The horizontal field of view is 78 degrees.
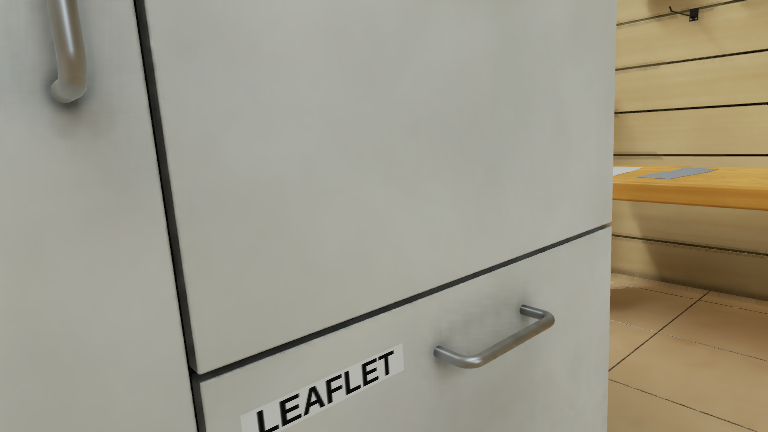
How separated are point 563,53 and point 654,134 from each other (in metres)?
1.449

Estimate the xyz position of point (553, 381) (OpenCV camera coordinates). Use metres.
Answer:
(0.184, 0.180, 0.521)

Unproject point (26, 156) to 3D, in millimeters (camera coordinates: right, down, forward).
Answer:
(-154, -26, 207)

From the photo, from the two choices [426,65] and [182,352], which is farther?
[426,65]

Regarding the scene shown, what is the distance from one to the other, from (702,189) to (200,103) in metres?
1.128

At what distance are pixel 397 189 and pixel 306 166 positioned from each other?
78mm

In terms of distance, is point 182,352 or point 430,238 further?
point 430,238

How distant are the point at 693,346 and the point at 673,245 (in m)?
0.543

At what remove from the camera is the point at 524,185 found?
450mm

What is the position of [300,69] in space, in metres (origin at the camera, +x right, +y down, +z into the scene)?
(-0.050, -0.088, 0.287)

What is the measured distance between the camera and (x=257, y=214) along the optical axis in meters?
0.278

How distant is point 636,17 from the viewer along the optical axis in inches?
65.75

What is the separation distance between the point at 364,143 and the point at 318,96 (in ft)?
0.150

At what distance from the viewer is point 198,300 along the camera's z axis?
26.1cm

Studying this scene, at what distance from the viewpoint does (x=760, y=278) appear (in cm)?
152.1

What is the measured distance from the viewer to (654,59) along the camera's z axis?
164.9cm

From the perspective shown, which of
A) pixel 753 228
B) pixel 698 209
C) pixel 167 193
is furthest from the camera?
pixel 698 209

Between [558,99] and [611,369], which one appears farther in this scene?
[611,369]

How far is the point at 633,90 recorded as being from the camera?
1717 mm

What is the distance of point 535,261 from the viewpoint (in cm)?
47.5

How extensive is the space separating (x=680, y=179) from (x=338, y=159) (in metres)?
1.117

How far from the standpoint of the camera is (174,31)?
9.43 inches

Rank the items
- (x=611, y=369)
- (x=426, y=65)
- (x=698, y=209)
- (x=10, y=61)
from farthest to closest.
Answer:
(x=698, y=209) > (x=611, y=369) > (x=426, y=65) > (x=10, y=61)
